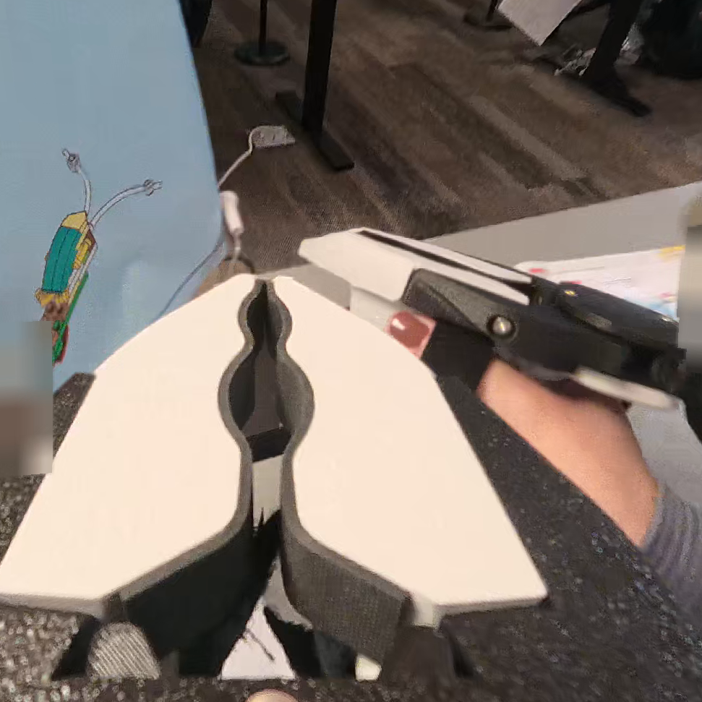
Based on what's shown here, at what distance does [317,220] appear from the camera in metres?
1.776

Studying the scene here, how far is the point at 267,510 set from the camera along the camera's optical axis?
1.197ft

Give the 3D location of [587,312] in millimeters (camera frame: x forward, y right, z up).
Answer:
(207, 75, 14)

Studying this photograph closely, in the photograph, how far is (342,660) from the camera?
318 millimetres

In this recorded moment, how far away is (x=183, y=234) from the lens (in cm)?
23.7

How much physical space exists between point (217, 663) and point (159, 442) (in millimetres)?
269

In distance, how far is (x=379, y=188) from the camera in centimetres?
192.5

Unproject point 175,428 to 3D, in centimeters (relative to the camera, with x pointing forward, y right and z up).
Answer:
(8.3, -2.6, -1.1)

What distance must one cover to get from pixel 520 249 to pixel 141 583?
0.564 meters

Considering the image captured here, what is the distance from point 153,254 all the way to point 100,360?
48 millimetres

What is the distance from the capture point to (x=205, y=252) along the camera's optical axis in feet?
0.831

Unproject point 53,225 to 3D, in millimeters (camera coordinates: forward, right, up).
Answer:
(171, -95, 41)

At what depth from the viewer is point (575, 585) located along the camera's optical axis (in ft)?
0.233

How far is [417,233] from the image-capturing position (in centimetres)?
179.1

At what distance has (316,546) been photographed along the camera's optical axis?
71 millimetres

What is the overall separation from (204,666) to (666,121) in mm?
2769
